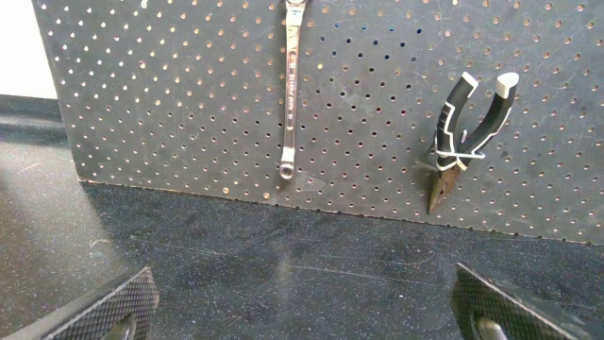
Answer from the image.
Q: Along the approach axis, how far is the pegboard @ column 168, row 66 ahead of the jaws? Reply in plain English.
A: Looks like 0.269 metres.
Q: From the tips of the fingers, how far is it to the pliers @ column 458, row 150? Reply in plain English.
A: Roughly 0.262 metres.
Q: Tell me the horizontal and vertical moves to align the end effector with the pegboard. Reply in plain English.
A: 0.157 metres left and 0.027 metres up should do it.
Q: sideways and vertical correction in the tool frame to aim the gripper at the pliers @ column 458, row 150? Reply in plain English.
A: To line the gripper up with the pliers @ column 458, row 150 in its own frame, it should move 0.145 metres right and 0.041 metres down.
